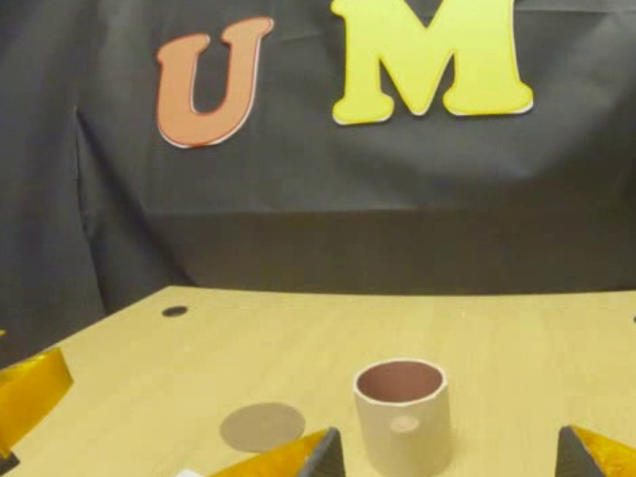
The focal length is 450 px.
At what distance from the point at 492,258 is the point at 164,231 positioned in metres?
0.740

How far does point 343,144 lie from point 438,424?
2.001 ft

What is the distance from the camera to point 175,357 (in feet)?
2.068

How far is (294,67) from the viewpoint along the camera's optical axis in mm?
832

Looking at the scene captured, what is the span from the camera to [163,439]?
0.415m

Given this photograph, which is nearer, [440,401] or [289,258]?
[440,401]

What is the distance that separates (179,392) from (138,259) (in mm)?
647

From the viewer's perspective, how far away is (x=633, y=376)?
364 mm

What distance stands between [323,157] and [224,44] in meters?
0.434

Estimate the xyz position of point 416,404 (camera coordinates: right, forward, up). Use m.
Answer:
(0.065, 0.288, -0.136)

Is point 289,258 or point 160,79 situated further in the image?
point 160,79

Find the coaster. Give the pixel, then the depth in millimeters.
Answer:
(262, 426), 432 millimeters

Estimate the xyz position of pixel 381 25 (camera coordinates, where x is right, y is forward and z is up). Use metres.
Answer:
(0.090, 0.734, 0.458)

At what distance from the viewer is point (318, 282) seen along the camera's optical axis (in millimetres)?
843

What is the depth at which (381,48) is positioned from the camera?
2.427 feet

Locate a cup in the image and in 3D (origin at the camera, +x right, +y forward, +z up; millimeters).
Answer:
(402, 419), at (51, 278, -143)

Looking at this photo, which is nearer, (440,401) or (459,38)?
(440,401)

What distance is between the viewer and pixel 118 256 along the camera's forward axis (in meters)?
1.092

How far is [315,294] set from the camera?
2.741 ft
